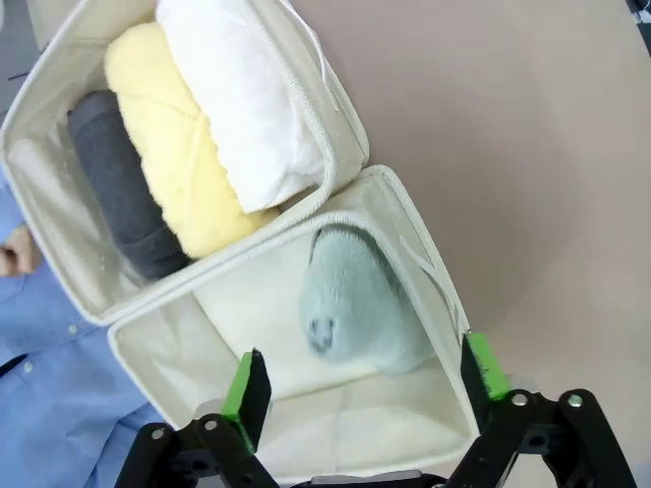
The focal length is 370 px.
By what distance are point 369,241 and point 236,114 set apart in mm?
135

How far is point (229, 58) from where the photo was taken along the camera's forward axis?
0.778ft

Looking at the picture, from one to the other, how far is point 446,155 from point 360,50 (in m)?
0.118

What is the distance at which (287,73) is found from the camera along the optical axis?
176 millimetres

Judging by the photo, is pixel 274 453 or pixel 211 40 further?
pixel 274 453

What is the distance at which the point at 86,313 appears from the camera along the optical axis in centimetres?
28.9

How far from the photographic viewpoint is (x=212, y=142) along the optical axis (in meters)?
0.279

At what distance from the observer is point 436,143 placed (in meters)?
0.301

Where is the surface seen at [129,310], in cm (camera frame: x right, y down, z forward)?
(-15.8, 5.1, 26.9)

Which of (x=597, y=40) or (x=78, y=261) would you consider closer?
(x=597, y=40)

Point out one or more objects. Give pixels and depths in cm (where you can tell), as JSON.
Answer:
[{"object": "dark grey roll", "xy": [116, 184], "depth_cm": 30.4}, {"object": "yellow roll", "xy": [184, 141], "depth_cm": 27.3}, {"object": "white roll", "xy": [245, 98], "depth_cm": 24.5}, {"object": "pale green triangle towel", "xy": [359, 306]}]

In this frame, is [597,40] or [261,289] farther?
[261,289]

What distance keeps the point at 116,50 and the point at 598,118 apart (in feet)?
1.410

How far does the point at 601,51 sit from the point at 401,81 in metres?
0.196

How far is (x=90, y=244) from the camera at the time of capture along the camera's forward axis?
32.5 cm

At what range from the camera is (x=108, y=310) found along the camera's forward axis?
295 mm

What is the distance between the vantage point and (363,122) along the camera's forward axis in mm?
308

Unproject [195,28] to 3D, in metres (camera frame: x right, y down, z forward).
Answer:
(-0.096, -0.165, 0.231)
